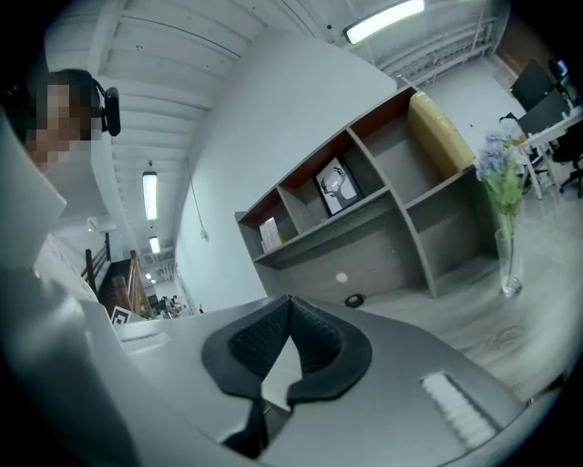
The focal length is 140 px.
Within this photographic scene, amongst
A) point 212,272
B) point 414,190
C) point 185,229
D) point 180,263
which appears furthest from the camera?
point 180,263

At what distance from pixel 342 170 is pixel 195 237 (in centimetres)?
203.2

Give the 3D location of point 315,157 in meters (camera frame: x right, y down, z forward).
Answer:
(0.085, -0.238, 0.431)

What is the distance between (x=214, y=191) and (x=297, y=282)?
3.568ft

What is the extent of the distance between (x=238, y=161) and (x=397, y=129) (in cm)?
93.5

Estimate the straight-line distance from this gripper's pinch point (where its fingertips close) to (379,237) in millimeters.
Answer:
467

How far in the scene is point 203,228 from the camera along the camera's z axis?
147.1cm

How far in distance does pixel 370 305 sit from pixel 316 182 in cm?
51.2

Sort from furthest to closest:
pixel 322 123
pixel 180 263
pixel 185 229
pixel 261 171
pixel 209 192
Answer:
pixel 180 263
pixel 185 229
pixel 209 192
pixel 261 171
pixel 322 123

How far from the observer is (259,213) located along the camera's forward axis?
69.0 centimetres

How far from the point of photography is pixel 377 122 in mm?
342

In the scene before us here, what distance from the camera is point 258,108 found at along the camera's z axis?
28.28 inches

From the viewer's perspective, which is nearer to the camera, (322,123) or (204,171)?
(322,123)

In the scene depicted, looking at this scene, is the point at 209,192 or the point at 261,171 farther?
the point at 209,192

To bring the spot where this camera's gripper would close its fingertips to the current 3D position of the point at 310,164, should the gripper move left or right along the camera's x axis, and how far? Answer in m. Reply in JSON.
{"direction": "right", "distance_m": 0.077}

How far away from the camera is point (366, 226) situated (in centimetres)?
46.3

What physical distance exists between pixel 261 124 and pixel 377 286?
3.383ft

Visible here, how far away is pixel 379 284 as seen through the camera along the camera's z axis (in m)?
0.46

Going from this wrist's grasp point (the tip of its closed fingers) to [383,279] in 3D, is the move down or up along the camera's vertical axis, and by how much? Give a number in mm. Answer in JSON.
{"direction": "down", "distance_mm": 142}

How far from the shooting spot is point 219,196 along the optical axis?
1.11 meters

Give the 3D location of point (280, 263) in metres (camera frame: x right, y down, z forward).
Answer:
(-0.055, 0.189, 0.724)

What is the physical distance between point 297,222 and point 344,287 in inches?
13.81

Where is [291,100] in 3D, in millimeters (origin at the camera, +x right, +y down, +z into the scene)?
(4, -672, 576)

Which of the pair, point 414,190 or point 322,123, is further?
point 322,123

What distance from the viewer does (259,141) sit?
2.450ft

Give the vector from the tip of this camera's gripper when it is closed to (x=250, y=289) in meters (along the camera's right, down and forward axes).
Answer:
(-0.306, 0.437, 0.912)

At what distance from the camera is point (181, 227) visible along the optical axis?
2241 mm
